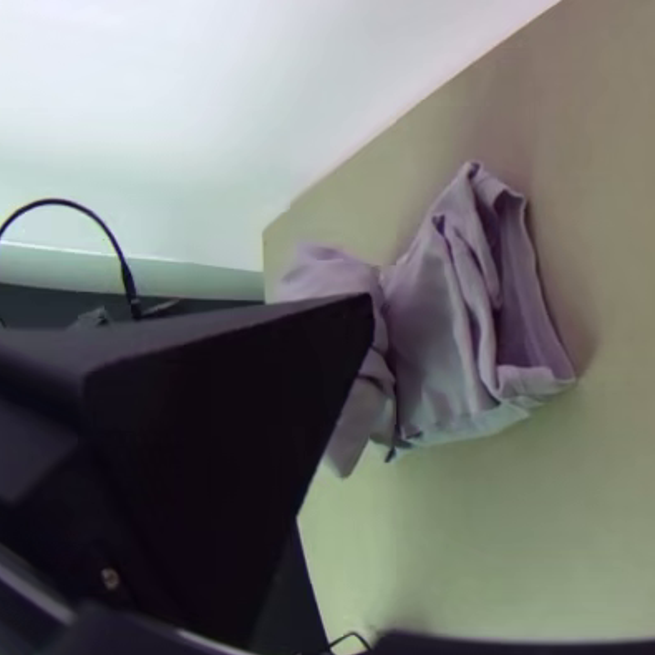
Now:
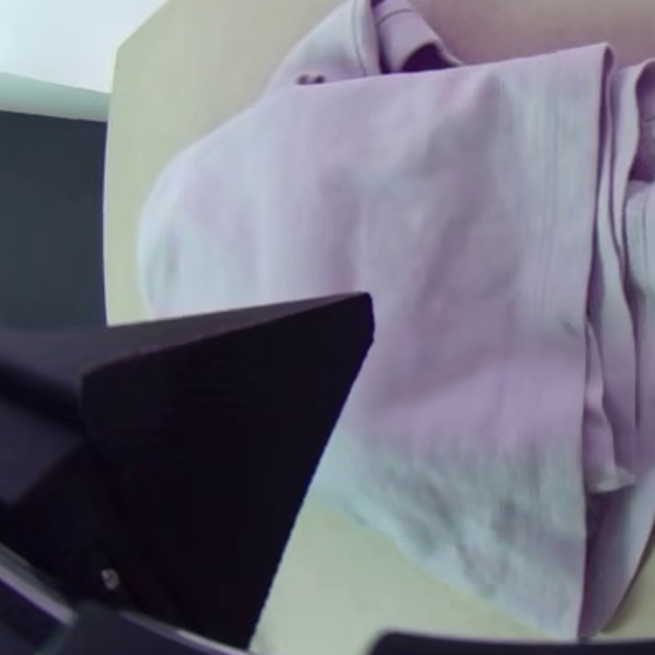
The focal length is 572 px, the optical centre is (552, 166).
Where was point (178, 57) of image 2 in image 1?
[332, 226]
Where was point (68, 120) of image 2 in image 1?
[196, 299]
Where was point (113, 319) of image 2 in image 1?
hidden
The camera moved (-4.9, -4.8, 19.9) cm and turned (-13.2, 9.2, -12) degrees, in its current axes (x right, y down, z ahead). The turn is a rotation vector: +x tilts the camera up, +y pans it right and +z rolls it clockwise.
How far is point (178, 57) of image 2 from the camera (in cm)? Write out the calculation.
Match in image 1: (332, 226)
Lens distortion: too large to triangulate
Estimated depth ~ 39.2 cm
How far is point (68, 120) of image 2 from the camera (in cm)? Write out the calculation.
Match in image 1: (196, 299)
Lens distortion: too large to triangulate
Estimated depth ~ 118.0 cm
